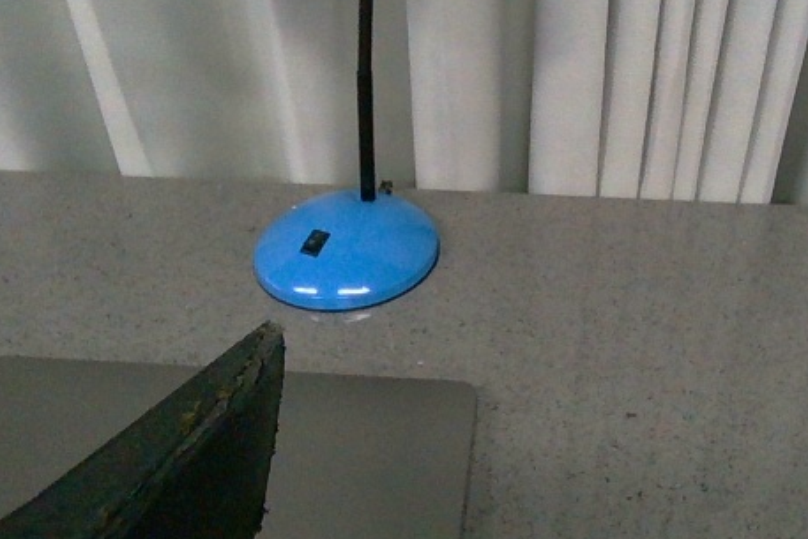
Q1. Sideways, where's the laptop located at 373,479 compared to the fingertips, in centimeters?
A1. left by 7.8 centimeters

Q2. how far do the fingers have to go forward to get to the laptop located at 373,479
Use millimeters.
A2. 165 millimeters

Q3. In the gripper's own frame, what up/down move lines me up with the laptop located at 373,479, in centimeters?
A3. down by 24.8 centimeters

